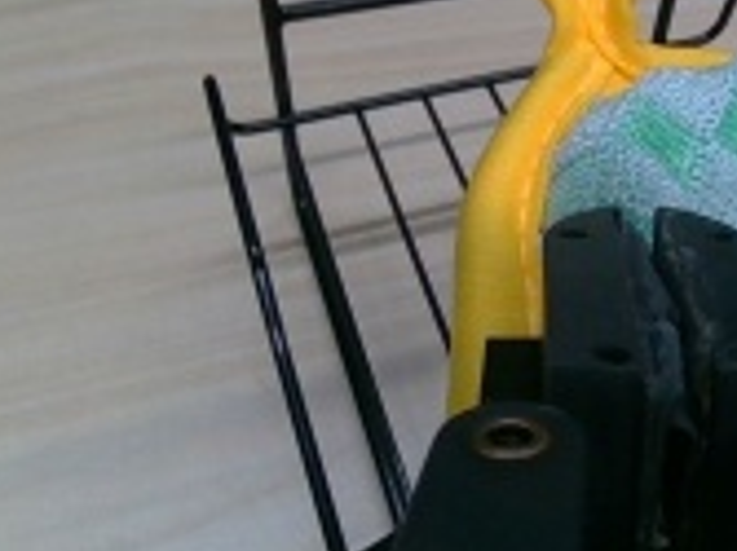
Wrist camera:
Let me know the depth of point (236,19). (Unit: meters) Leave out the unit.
0.319
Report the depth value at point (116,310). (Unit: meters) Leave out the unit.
0.255
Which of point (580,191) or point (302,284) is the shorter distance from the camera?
point (580,191)
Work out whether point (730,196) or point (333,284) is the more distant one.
point (333,284)
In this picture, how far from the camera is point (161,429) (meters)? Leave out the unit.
0.235
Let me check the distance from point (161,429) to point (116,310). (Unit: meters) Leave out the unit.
0.036
